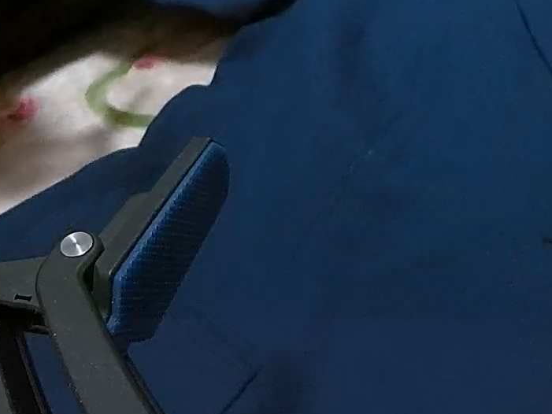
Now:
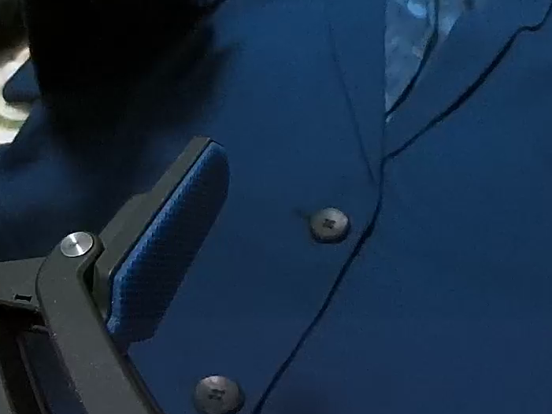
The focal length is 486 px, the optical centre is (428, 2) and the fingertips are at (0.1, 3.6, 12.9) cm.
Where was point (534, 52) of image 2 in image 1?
out of view
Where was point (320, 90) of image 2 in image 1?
[534, 88]
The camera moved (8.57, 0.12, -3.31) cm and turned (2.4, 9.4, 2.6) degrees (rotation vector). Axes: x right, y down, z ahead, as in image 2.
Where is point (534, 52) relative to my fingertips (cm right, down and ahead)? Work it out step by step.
In image 1: out of view, so can't triangulate
Depth ~ 32.3 cm
Right of the camera ~ 7.2 cm
Down from the camera ~ 3.4 cm
From the fingertips = (right, down, depth) - fingertips = (7.2, 3.4, 32.3) - (0.1, 3.6, 12.9) = (7.1, -0.2, 19.4) cm
Would closing now pinch that exact spot? no
